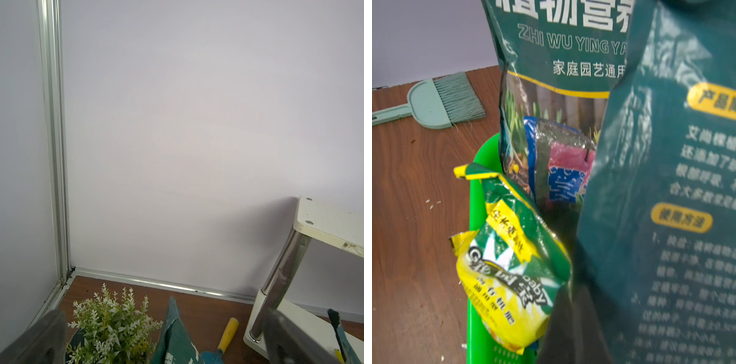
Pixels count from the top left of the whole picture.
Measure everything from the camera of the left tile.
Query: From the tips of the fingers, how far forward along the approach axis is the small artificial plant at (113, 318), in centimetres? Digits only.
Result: 13.9
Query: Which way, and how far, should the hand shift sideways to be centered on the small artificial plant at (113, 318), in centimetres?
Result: left: 7.4
